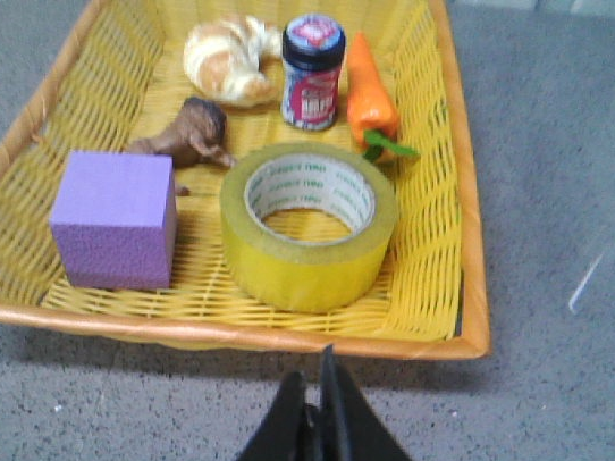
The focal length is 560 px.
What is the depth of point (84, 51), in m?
0.432
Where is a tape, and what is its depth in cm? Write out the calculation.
Location: (289, 273)
Endpoints: (222, 227), (393, 227)
Span in the image = 393 - 222 = 171 px
Physical span ≈ 10.2 cm
Depth = focal length · physical span / span in the image = 560 · 10.2 / 171 = 33.4 cm
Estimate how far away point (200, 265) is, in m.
0.367
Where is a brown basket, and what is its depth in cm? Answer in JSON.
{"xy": [115, 85], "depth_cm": 45.1}
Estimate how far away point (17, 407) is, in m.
0.309
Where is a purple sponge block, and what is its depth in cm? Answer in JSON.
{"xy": [112, 221], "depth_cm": 30.7}
